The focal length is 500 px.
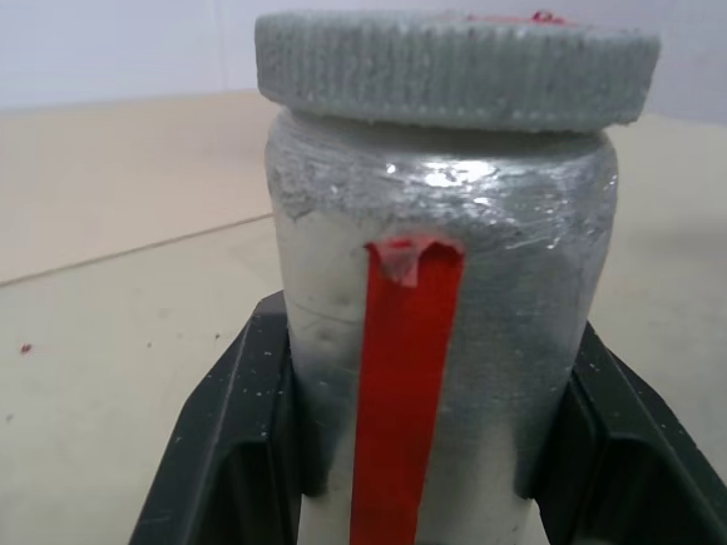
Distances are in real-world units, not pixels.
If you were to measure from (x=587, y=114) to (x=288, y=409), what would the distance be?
0.051m

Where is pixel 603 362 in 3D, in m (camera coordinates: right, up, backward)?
(0.034, -0.013, -0.070)

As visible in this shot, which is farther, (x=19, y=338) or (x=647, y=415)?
(x=19, y=338)

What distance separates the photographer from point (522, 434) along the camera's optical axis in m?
0.065

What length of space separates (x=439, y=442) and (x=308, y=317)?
0.023m

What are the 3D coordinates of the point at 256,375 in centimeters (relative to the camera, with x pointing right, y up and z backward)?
(-1.4, -1.4, -6.6)

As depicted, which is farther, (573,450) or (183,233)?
(183,233)

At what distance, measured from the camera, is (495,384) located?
0.194 feet

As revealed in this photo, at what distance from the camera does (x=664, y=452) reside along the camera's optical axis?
5.8 cm

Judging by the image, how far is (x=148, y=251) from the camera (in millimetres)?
245

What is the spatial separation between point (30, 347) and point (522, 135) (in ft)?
0.601

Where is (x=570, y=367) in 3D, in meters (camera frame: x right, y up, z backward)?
(0.028, -0.013, -0.067)

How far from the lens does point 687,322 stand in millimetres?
204

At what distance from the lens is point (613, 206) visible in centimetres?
6.1

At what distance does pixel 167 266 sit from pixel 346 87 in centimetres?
20.1

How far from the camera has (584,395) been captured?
6.5cm

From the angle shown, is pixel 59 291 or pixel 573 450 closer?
pixel 573 450

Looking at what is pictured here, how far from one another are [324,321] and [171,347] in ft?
0.437

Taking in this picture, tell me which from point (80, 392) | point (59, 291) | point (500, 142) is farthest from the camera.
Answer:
point (59, 291)

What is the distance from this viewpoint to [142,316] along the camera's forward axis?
0.629 feet

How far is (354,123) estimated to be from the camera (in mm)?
56

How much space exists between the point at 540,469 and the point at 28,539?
11.3cm

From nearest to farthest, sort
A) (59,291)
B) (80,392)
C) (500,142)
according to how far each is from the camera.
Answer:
(500,142)
(80,392)
(59,291)
